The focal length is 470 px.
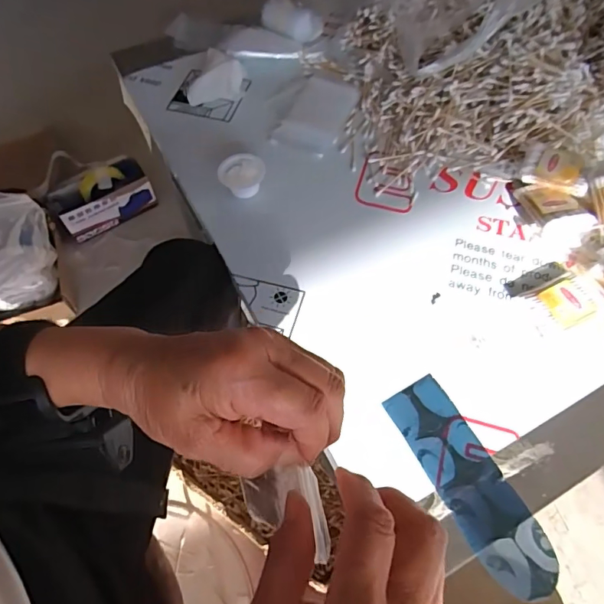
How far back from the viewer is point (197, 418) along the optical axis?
8.68 inches

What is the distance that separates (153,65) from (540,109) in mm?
530

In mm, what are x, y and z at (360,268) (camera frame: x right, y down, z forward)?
(65, -37, 515)

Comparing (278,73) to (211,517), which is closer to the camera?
(278,73)

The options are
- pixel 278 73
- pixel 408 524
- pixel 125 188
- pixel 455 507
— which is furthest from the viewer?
pixel 125 188

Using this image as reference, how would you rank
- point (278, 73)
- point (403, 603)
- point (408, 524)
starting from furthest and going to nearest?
point (278, 73)
point (408, 524)
point (403, 603)

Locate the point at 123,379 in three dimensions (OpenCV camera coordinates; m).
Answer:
(-0.089, 0.038, 0.234)

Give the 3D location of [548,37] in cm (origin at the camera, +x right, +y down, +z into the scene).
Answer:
(30.9, -33.1, 57.9)

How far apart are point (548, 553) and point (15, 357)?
421 millimetres

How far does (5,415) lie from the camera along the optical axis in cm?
25.4

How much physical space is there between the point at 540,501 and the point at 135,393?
0.359 m

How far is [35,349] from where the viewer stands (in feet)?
0.812

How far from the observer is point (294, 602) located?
200 millimetres

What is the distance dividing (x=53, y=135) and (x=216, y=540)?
1097 millimetres

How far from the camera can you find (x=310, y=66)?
68.3 centimetres

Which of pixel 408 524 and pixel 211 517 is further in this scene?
pixel 211 517

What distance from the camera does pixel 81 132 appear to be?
1.225 meters

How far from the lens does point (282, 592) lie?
203 mm

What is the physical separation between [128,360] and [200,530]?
67.4 cm

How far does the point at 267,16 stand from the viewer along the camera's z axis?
686mm

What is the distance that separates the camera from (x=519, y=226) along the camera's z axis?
1.767 feet

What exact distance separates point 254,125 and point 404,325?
33.8 centimetres

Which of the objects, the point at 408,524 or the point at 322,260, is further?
the point at 322,260
